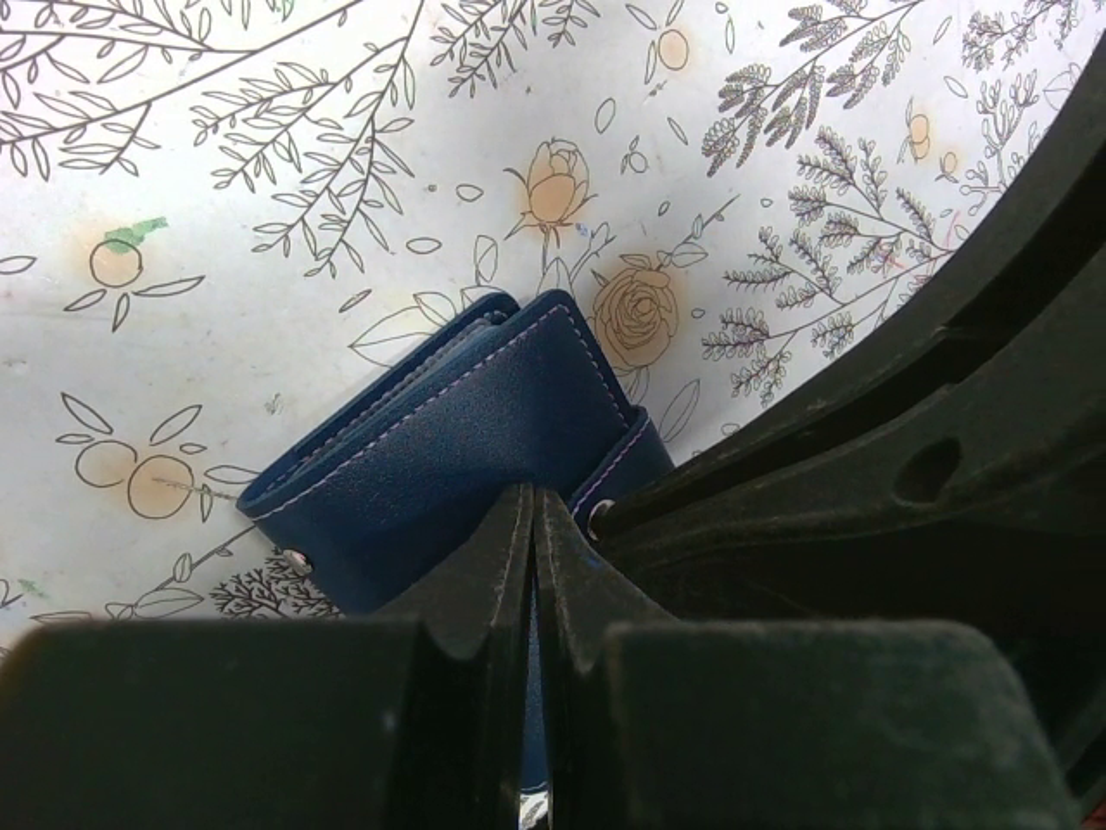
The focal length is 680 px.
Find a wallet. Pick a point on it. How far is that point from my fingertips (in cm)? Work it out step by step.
Where the fingertips would meet: at (531, 503), depth ≈ 14.9 cm
Wallet: at (508, 398), depth ≈ 14.3 cm
Forward = object depth - fingertip depth = 14.3 - 14.9 = -0.6 cm
Right of the fingertips ≈ -0.5 cm
Down from the fingertips ≈ -2.3 cm
Total distance = sqrt(forward^2 + right^2 + down^2) = sqrt((-0.6)^2 + (-0.5)^2 + (-2.3)^2) = 2.4 cm
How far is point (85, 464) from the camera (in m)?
0.123
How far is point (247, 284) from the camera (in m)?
0.130
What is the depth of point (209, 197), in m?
0.124
